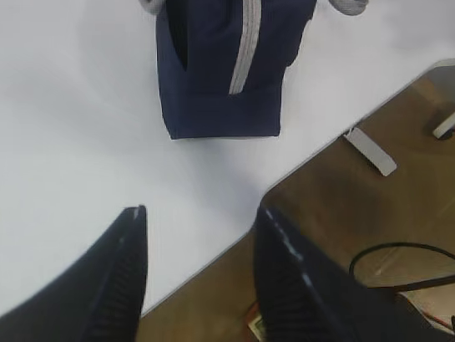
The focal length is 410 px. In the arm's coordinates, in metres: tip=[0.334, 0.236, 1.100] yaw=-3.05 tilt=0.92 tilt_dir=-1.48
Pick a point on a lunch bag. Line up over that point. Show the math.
Lunch bag: at (219, 50)
Going straight down, the gripper lands at: (193, 340)
Error right in the image ≈ 0.019 m
Error up in the image ≈ 0.214 m
Image right, in the arm's axes = (cos(yaw), sin(yaw)) = (cos(-3.05), sin(-3.05)) = (-0.996, -0.091)
Image up, in the arm's axes = (-sin(yaw), cos(yaw)) = (0.091, -0.996)
Move = error right × image right + error up × image up = 0.019 × (-0.996, -0.091) + 0.214 × (0.091, -0.996) = (0.001, -0.215) m
Target = tip + move = (0.334, 0.236) + (0.001, -0.215) = (0.335, 0.021) m
Length of the move = √(0.001² + (-0.215)²) = 0.215 m
Lined up before the move (within 0.02 m)? 0.215 ≥ 0.02, so no
